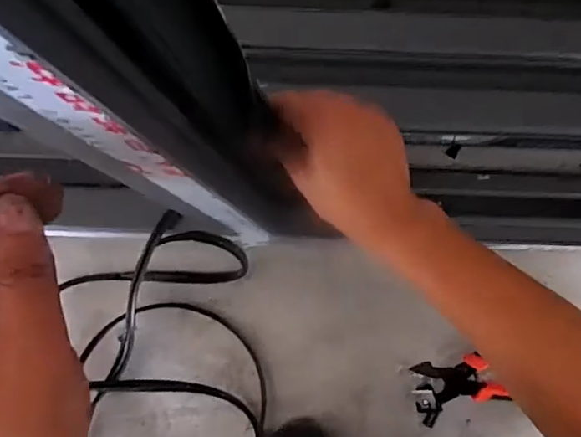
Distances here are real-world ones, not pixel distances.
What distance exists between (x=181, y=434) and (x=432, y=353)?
0.253m

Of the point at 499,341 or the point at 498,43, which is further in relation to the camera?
the point at 498,43

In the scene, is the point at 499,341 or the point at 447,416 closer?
the point at 499,341

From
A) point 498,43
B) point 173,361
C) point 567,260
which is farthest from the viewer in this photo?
point 498,43

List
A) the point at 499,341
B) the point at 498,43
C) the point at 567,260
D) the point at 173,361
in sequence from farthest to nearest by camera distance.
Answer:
the point at 498,43, the point at 173,361, the point at 567,260, the point at 499,341

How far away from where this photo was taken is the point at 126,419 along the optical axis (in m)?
0.552

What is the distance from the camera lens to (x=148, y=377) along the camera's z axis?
1.778ft

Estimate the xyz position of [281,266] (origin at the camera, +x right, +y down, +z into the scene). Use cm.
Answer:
(-0.4, 4.7, 53.6)

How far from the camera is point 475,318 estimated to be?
29.9 centimetres

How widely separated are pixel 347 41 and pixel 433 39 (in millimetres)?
109

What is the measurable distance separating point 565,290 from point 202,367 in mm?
364

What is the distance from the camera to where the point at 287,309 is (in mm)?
533

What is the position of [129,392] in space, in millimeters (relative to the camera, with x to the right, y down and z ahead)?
(-146, 166, 551)

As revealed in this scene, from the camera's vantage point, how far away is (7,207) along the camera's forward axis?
0.724 feet

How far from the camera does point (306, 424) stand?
487 millimetres

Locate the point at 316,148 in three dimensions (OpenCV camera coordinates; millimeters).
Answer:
(19, -43, 331)

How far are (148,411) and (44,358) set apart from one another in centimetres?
35.6

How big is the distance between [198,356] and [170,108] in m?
0.339

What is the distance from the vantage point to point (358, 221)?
1.085 feet

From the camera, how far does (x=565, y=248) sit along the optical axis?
46.4 centimetres

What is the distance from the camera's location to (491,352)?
0.297 metres
